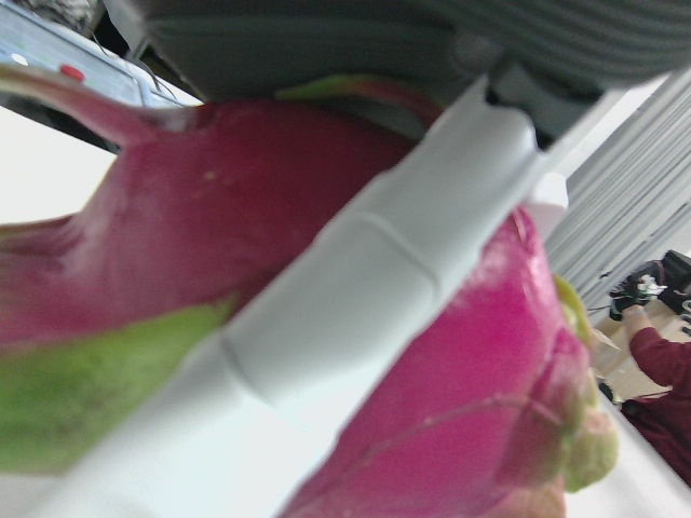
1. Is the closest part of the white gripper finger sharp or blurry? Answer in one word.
Blurry
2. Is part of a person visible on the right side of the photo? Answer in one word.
Yes
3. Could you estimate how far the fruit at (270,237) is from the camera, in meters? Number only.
0.085
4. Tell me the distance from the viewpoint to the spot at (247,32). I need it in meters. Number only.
0.085
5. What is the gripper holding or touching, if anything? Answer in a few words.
a pink dragon fruit
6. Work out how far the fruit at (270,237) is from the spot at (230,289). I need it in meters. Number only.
0.011
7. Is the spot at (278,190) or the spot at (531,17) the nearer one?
spot at (531,17)
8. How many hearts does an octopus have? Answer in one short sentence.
An octopus has three hearts.
